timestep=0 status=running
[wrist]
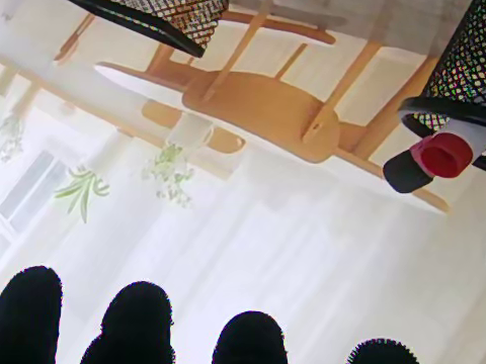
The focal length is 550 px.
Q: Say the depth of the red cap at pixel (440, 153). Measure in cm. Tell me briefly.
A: 20.1 cm.
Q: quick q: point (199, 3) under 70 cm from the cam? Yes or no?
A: Yes
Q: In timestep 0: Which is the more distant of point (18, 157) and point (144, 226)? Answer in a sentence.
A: That would be point (18, 157).
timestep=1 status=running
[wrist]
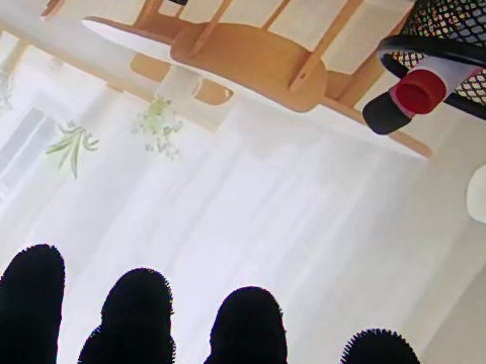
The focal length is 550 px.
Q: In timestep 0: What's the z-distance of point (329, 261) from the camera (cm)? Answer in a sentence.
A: Its depth is about 45.0 cm.
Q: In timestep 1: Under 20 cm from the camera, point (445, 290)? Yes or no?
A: No
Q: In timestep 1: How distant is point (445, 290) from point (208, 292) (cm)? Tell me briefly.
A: Roughly 16.8 cm.
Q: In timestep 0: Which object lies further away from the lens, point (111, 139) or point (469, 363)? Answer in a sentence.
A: Point (111, 139) is the farther one.
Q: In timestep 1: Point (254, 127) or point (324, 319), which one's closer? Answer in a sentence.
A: Point (324, 319) is closest.
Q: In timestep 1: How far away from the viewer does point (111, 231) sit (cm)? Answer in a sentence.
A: I'd say 50.9 cm.
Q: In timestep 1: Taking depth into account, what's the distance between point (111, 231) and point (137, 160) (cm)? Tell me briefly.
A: Close to 7.3 cm.
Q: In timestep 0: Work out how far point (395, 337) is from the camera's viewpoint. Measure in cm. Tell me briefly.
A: Estimated at 41.6 cm.
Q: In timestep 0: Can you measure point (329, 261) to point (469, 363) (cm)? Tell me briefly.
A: Straight line: 10.8 cm.
